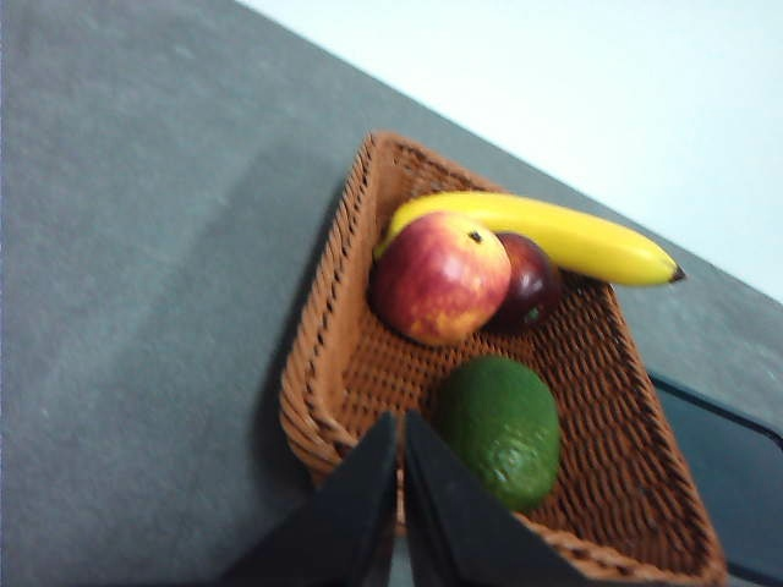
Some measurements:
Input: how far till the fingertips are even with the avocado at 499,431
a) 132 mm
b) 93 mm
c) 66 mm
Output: b) 93 mm
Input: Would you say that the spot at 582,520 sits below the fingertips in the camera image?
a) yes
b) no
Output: a) yes
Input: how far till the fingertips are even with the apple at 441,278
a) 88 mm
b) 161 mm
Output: b) 161 mm
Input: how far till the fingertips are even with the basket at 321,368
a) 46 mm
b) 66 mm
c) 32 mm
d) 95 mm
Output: b) 66 mm
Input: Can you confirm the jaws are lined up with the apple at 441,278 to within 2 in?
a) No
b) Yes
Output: b) Yes
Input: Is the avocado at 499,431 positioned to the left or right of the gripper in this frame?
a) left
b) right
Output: b) right
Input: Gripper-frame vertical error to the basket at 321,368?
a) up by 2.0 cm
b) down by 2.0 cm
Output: b) down by 2.0 cm
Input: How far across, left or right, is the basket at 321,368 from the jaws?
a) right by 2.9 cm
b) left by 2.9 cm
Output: b) left by 2.9 cm
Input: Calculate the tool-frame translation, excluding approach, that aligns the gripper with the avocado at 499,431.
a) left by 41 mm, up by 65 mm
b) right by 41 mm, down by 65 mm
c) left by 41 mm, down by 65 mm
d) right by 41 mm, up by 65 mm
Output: b) right by 41 mm, down by 65 mm
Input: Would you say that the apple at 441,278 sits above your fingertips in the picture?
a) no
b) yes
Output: b) yes
